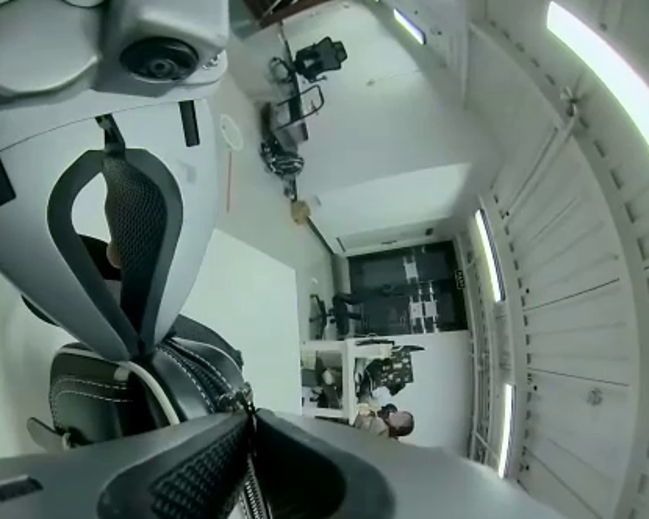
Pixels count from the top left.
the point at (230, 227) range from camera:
5.8 ft.
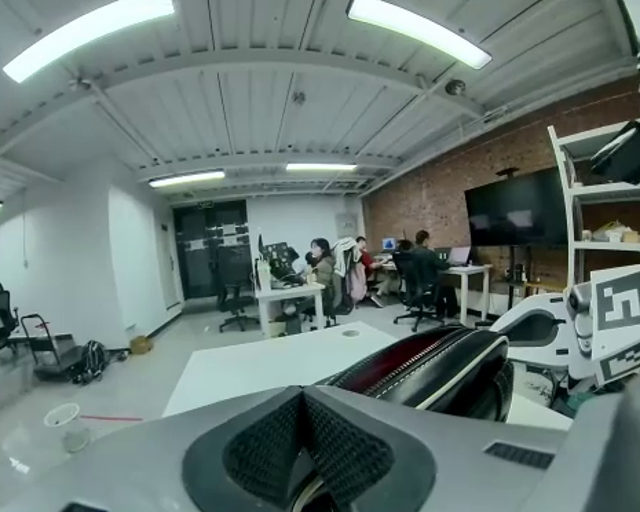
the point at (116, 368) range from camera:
5.0 ft.
